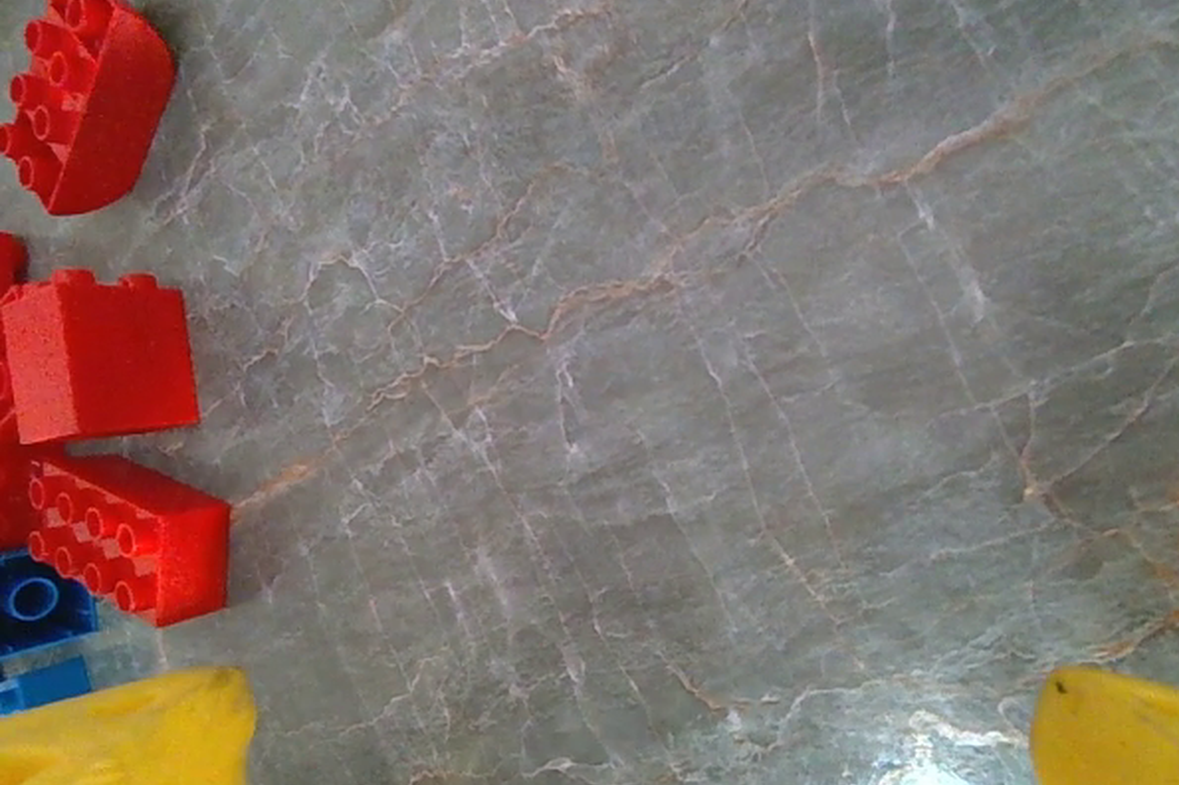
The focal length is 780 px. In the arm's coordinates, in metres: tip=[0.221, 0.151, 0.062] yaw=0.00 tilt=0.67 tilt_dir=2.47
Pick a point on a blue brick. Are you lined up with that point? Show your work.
Blue brick: at (46, 609)
Spot straight below the gripper: (791, 602)
Error right in the image ≈ -0.242 m
Error up in the image ≈ -0.036 m
Image right, in the arm's axes = (cos(yaw), sin(yaw)) = (cos(0.00), sin(0.00)) = (1.000, 0.000)
Image up, in the arm's axes = (-sin(yaw), cos(yaw)) = (0.000, 1.000)
Move = error right · image right + error up · image up = -0.242 · (1.000, 0.000) + (-0.036) · (0.000, 1.000) = (-0.242, -0.036) m
New position = tip + move = (0.221, 0.151) + (-0.242, -0.036) = (-0.021, 0.115) m
Distance to move = √((-0.242)² + (-0.036)²) = 0.245 m
Lined up (within 0.02 m)? 0.245 ≥ 0.02, so no
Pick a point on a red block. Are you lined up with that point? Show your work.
Red block: at (125, 530)
Spot straight below the gripper: (791, 602)
Error right in the image ≈ -0.173 m
Error up in the image ≈ -0.001 m
Image right, in the arm's axes = (cos(yaw), sin(yaw)) = (cos(0.00), sin(0.00)) = (1.000, 0.000)
Image up, in the arm's axes = (-sin(yaw), cos(yaw)) = (0.000, 1.000)
Move = error right · image right + error up · image up = -0.173 · (1.000, 0.000) + (-0.001) · (0.000, 1.000) = (-0.173, -0.001) m
New position = tip + move = (0.221, 0.151) + (-0.173, -0.001) = (0.048, 0.150) m
Distance to move = √((-0.173)² + (-0.001)²) = 0.173 m
Lined up (within 0.02 m)? 0.173 ≥ 0.02, so no
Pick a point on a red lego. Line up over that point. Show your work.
Red lego: at (90, 98)
Spot straight below the gripper: (791, 602)
Error right in the image ≈ -0.185 m
Error up in the image ≈ 0.112 m
Image right, in the arm's axes = (cos(yaw), sin(yaw)) = (cos(0.00), sin(0.00)) = (1.000, 0.000)
Image up, in the arm's axes = (-sin(yaw), cos(yaw)) = (0.000, 1.000)
Move = error right · image right + error up · image up = -0.185 · (1.000, 0.000) + 0.112 · (0.000, 1.000) = (-0.185, 0.112) m
New position = tip + move = (0.221, 0.151) + (-0.185, 0.112) = (0.036, 0.263) m
Distance to move = √((-0.185)² + 0.112²) = 0.216 m
Lined up already (within 0.02 m)? 0.216 ≥ 0.02, so no
